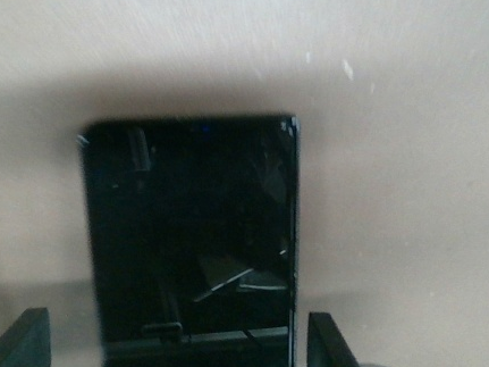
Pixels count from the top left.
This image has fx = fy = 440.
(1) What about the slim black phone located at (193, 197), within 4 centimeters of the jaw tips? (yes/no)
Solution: no
